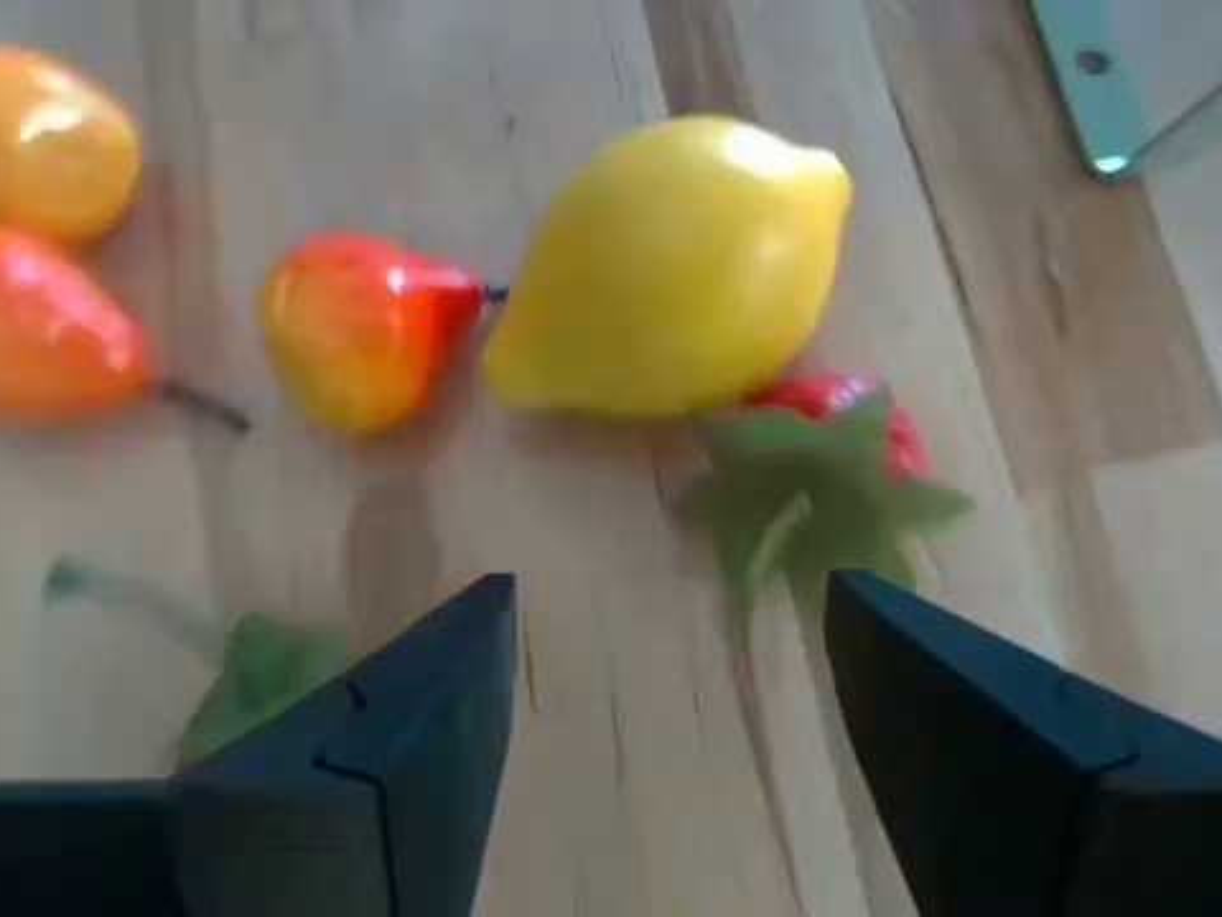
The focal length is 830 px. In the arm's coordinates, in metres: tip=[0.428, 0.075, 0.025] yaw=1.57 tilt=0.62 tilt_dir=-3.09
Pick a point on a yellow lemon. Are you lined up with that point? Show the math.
Yellow lemon: pixel (668, 266)
Going straight down, the gripper lands at: (675, 613)
Offset right in the picture ≈ -0.002 m
Offset up in the picture ≈ 0.045 m
Picture right, in the arm's axes = (cos(yaw), sin(yaw)) = (cos(1.57), sin(1.57)) = (0.001, 1.000)
Picture up, in the arm's axes = (-sin(yaw), cos(yaw)) = (-1.000, 0.001)
Move = offset right × picture right + offset up × picture up = -0.002 × (0.001, 1.000) + 0.045 × (-1.000, 0.001) = (-0.045, -0.002) m
New position = tip + move = (0.428, 0.075) + (-0.045, -0.002) = (0.383, 0.073) m
Length of the move = √((-0.045)² + (-0.002)²) = 0.045 m
Lined up (within 0.02 m)? 0.045 ≥ 0.02, so no
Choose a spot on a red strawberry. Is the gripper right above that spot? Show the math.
Red strawberry: pixel (826, 441)
Going straight down, the gripper lands at: (675, 613)
Offset right in the picture ≈ 0.023 m
Offset up in the picture ≈ 0.025 m
Picture right, in the arm's axes = (cos(yaw), sin(yaw)) = (cos(1.57), sin(1.57)) = (0.001, 1.000)
Picture up, in the arm's axes = (-sin(yaw), cos(yaw)) = (-1.000, 0.001)
Move = offset right × picture right + offset up × picture up = 0.023 × (0.001, 1.000) + 0.025 × (-1.000, 0.001) = (-0.025, 0.023) m
New position = tip + move = (0.428, 0.075) + (-0.025, 0.023) = (0.403, 0.098) m
Length of the move = √((-0.025)² + 0.023²) = 0.034 m
Lined up (within 0.02 m)? 0.034 ≥ 0.02, so no
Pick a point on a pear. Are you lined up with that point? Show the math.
Pear: pixel (19, 334)
Going straight down, the gripper lands at: (675, 613)
Offset right in the picture ≈ -0.099 m
Offset up in the picture ≈ 0.039 m
Picture right, in the arm's axes = (cos(yaw), sin(yaw)) = (cos(1.57), sin(1.57)) = (0.001, 1.000)
Picture up, in the arm's axes = (-sin(yaw), cos(yaw)) = (-1.000, 0.001)
Move = offset right × picture right + offset up × picture up = -0.099 × (0.001, 1.000) + 0.039 × (-1.000, 0.001) = (-0.039, -0.099) m
New position = tip + move = (0.428, 0.075) + (-0.039, -0.099) = (0.389, -0.024) m
Length of the move = √((-0.039)² + (-0.099)²) = 0.106 m
Lined up (within 0.02 m)? 0.106 ≥ 0.02, so no
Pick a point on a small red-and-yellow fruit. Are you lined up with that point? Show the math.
Small red-and-yellow fruit: pixel (365, 334)
Going straight down, the gripper lands at: (675, 613)
Offset right in the picture ≈ -0.047 m
Offset up in the picture ≈ 0.039 m
Picture right, in the arm's axes = (cos(yaw), sin(yaw)) = (cos(1.57), sin(1.57)) = (0.001, 1.000)
Picture up, in the arm's axes = (-sin(yaw), cos(yaw)) = (-1.000, 0.001)
Move = offset right × picture right + offset up × picture up = -0.047 × (0.001, 1.000) + 0.039 × (-1.000, 0.001) = (-0.039, -0.047) m
New position = tip + move = (0.428, 0.075) + (-0.039, -0.047) = (0.389, 0.028) m
Length of the move = √((-0.039)² + (-0.047)²) = 0.061 m
Lined up (within 0.02 m)? 0.061 ≥ 0.02, so no
